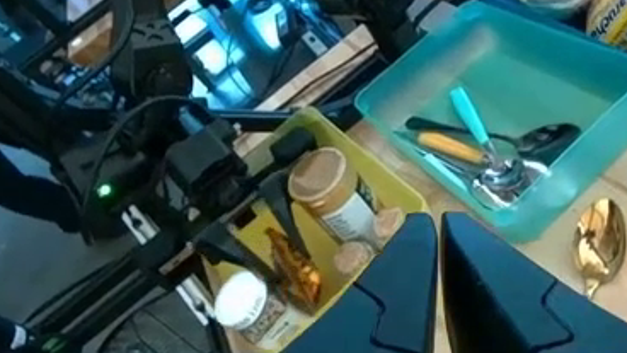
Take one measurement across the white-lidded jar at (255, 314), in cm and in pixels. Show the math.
Actual size ≈ 4.2 cm
Edges: (241, 333), (273, 293)
Apparent size = √((273 − 241)² + (333 − 293)²) = 51 px
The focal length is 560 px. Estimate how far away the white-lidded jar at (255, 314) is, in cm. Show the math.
Depth = focal length × actual size / apparent size = 560 × 4.2 / 51 = 46.1 cm
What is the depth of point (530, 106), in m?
0.576
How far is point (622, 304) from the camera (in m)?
0.410
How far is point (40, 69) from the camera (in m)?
1.537
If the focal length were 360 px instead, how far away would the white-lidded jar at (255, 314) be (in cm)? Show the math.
Depth = focal length × actual size / apparent size = 360 × 4.2 / 51 = 29.6 cm
